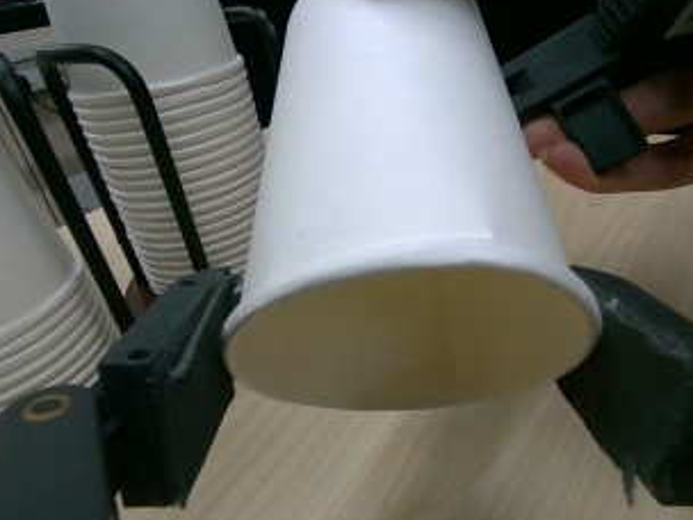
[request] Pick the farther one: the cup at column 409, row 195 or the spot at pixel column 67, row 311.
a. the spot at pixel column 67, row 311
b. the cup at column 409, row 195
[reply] a
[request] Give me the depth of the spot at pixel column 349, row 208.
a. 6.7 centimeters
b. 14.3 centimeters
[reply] a
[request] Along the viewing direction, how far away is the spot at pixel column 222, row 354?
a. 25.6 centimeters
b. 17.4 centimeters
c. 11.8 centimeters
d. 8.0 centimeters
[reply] d
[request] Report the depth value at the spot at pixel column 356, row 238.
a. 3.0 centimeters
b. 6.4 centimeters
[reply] b
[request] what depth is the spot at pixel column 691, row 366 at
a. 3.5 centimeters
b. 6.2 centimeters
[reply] b
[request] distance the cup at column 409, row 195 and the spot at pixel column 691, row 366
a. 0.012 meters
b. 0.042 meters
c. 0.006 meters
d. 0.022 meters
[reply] b
